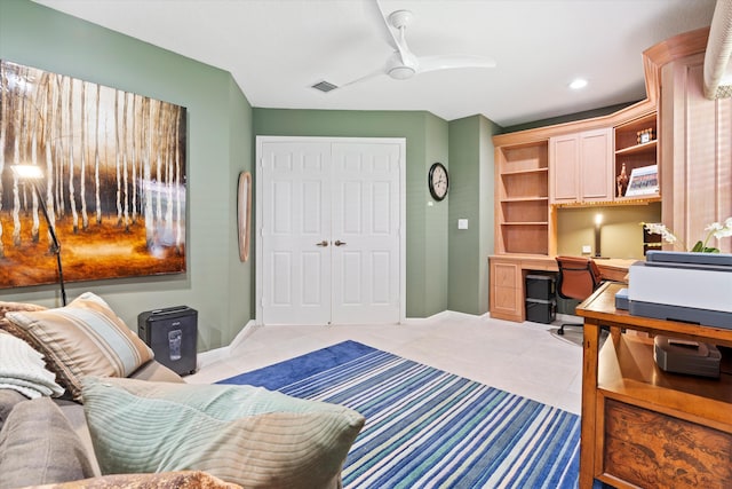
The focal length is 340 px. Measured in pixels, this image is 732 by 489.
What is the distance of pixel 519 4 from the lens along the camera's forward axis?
2215 millimetres

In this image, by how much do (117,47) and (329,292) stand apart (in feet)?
9.90

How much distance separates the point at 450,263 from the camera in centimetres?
471

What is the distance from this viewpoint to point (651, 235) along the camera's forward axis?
3746 mm

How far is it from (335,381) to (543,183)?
3801mm

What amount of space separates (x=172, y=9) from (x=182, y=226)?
5.06 ft

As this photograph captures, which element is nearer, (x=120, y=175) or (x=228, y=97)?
(x=120, y=175)

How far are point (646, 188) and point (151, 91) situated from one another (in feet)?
15.5

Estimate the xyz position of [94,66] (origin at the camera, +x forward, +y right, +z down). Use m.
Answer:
(2.41, -1.92, -1.25)

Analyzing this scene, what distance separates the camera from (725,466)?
113cm

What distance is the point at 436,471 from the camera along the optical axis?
165cm

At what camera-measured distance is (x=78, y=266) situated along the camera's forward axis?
2311 mm

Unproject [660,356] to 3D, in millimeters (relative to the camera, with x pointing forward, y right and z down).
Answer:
(1490, 1289, 490)

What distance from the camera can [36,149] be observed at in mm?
2113

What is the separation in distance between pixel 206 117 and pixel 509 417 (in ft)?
10.9

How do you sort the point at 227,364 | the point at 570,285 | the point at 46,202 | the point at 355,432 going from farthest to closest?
the point at 570,285 → the point at 227,364 → the point at 46,202 → the point at 355,432

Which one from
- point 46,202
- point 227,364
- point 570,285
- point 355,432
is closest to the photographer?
point 355,432

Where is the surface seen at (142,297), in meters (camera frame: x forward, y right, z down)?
(2.66, -1.75, 0.41)

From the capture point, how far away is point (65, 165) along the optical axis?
7.34 ft

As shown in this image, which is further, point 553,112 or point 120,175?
point 553,112

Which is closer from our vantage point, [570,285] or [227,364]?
[227,364]

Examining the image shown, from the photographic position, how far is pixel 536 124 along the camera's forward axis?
15.3 feet

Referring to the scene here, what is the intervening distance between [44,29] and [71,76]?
11.2 inches
